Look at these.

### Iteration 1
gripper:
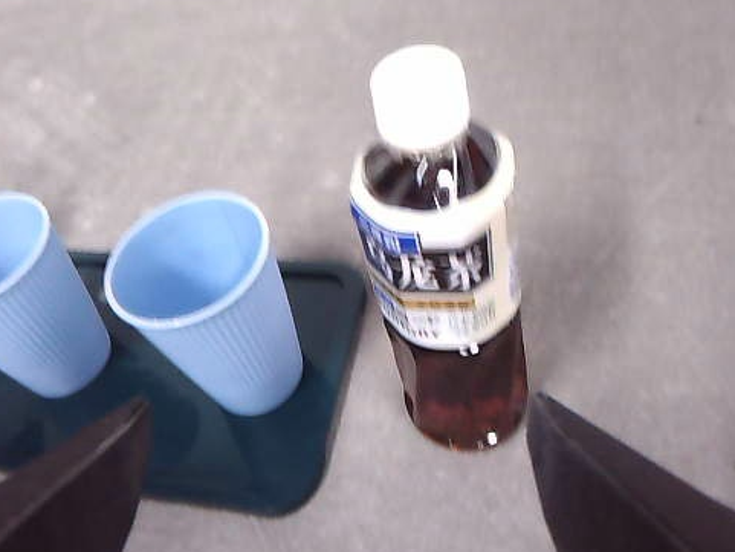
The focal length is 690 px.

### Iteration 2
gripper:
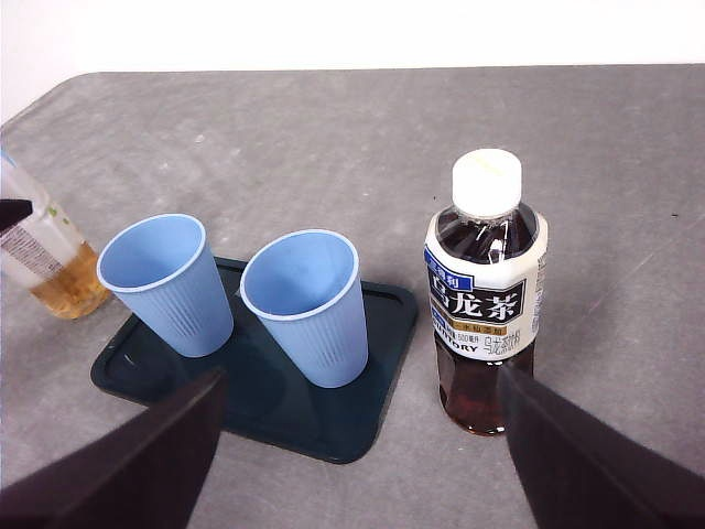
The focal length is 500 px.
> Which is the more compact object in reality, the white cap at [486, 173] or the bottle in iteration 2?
white cap
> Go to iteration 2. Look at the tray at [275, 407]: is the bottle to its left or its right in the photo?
right
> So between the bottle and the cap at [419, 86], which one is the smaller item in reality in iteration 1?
cap
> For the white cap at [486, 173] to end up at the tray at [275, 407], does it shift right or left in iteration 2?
left
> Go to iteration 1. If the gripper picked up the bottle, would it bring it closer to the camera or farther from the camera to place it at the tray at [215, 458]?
farther
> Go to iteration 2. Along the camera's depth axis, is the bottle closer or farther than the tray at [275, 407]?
closer
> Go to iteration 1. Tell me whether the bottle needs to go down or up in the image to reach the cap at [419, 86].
up
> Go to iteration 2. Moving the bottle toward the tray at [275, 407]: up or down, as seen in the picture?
down
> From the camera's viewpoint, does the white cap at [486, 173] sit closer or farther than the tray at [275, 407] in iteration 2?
closer
